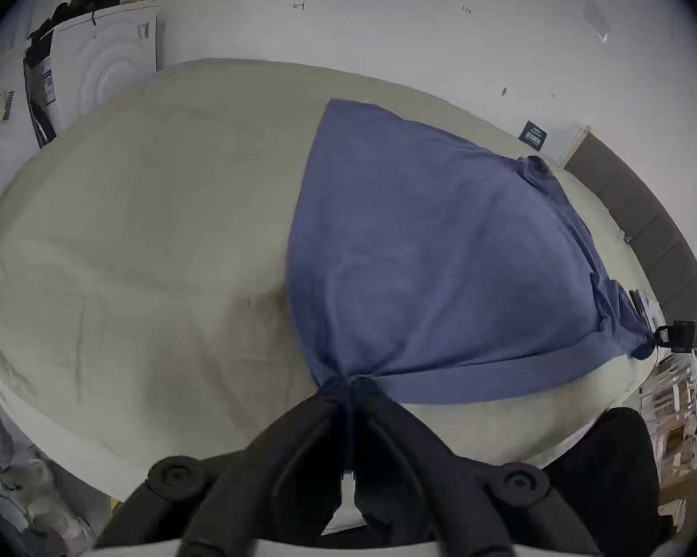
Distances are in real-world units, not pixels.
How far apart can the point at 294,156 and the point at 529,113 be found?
135.5 cm

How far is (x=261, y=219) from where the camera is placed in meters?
0.187

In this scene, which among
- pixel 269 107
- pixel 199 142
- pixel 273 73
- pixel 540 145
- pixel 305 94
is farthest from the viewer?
pixel 540 145

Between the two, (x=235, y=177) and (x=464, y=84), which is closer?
(x=235, y=177)

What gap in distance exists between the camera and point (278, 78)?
0.473 meters

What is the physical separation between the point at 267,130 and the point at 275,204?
0.148 metres

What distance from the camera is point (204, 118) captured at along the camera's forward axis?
10.40 inches

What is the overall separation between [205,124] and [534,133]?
4.906 ft

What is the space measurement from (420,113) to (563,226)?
16.42 inches

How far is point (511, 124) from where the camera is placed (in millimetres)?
901

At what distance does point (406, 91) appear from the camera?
27.89 inches

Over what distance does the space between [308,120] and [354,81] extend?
51.1 centimetres

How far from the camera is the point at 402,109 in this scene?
46.6 cm

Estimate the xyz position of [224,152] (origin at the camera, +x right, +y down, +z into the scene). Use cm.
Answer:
(-13.7, -13.9, 22.3)

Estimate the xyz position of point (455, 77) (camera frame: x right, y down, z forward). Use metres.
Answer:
(0.470, -0.891, 0.761)

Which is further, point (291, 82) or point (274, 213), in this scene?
point (291, 82)

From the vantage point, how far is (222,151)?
22.4cm

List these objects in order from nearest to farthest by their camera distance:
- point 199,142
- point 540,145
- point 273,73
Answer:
1. point 199,142
2. point 273,73
3. point 540,145

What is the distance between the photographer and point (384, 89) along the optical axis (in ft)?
2.046

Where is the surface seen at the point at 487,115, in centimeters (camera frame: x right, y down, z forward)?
(67.6, -80.4, 88.9)

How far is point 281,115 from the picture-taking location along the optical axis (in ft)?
0.997

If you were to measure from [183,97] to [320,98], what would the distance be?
0.911 ft

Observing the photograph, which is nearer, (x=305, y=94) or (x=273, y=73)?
(x=305, y=94)
